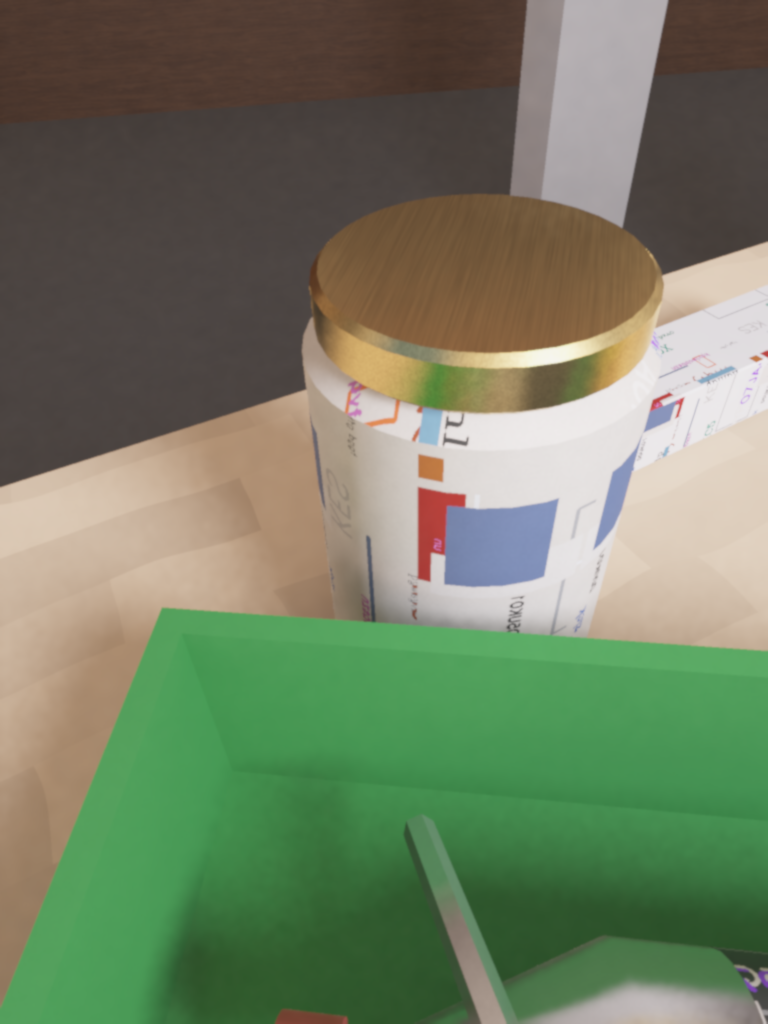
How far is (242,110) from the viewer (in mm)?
3221

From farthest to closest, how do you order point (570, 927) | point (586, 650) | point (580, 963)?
point (570, 927) > point (586, 650) > point (580, 963)

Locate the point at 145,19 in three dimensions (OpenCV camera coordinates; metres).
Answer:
(-0.959, -1.980, 2.997)

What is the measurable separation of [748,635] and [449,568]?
5.70 inches

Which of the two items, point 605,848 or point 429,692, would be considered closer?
point 429,692

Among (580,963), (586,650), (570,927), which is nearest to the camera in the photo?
(580,963)

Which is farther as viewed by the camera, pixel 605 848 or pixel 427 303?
pixel 605 848

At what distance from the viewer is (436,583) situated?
0.618ft

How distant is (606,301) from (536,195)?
1.771 metres

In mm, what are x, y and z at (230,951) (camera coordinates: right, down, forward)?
(-40, 116, 196)

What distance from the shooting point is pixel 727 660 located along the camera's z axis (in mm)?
171

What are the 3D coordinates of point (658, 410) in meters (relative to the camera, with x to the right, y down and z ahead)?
(0.114, -0.042, 0.308)

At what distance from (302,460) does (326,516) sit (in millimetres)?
136

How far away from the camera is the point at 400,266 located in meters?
0.172

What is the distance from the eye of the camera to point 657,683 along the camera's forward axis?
174 mm

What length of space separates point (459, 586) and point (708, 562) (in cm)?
15.0

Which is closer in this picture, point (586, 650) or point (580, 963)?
point (580, 963)

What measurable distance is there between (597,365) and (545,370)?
12mm

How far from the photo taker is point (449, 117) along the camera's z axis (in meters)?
3.079

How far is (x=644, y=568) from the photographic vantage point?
0.952ft

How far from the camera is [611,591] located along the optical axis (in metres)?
0.283

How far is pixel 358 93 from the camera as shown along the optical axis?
10.794ft

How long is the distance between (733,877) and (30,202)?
9.691ft
